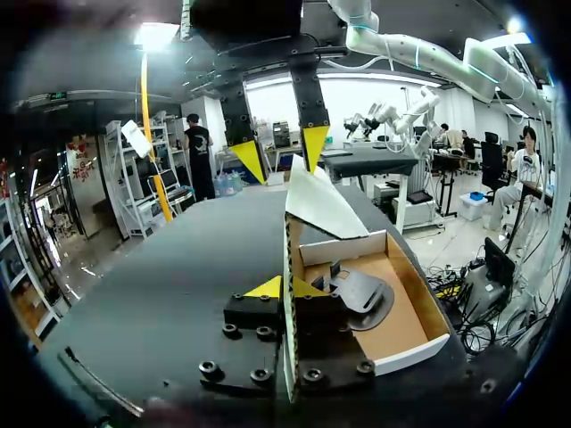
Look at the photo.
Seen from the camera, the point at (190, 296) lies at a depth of 24.5 cm.
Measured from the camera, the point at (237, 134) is 13.1 cm away.
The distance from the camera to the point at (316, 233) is 38.4 cm.
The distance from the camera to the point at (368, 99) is 389.0 cm.
